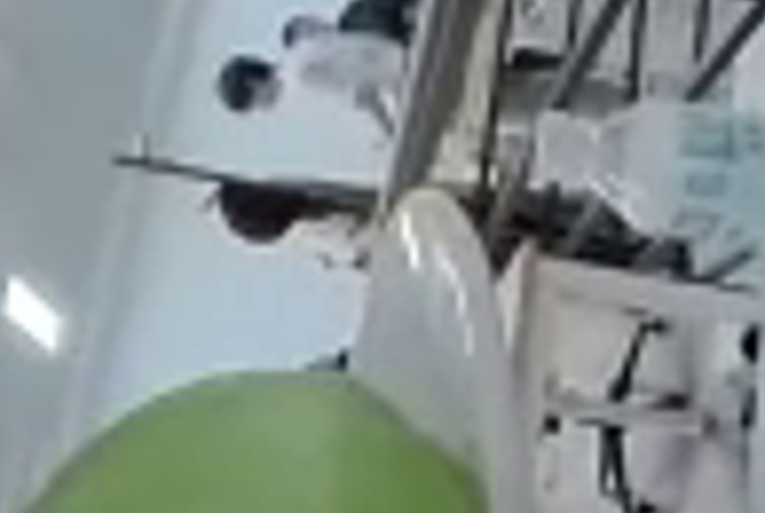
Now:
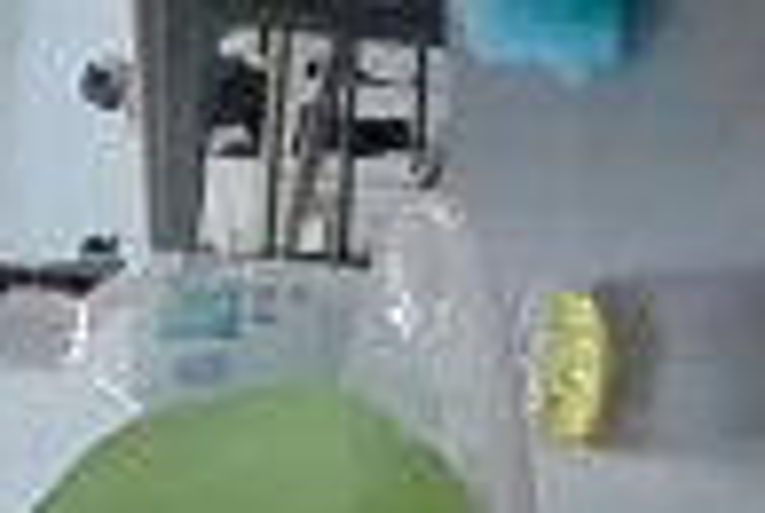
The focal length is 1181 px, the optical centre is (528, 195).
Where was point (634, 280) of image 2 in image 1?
out of view
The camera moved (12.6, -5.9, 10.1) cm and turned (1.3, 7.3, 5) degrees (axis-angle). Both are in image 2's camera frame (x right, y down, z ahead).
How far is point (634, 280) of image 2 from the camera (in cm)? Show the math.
Match in image 1: out of view, so can't triangulate
Estimated depth ≈ 41.7 cm
